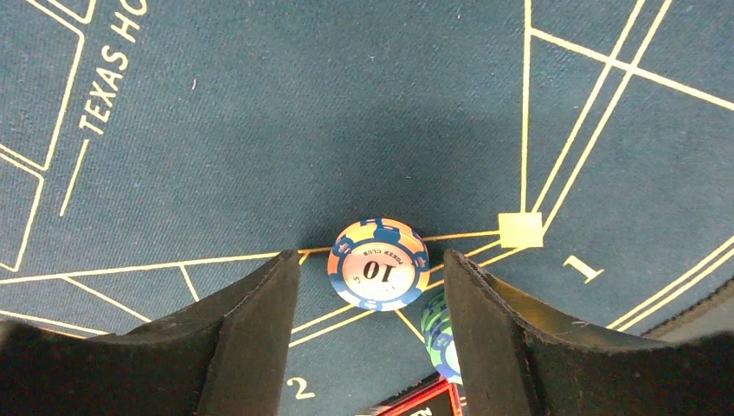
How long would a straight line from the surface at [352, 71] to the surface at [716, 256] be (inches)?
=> 6.1 in
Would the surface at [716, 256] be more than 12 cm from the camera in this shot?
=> yes
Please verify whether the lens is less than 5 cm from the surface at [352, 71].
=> no
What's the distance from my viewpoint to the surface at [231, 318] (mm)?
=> 81 mm
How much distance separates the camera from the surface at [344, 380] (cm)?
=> 19.4 cm
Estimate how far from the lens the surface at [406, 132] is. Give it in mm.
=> 129 mm
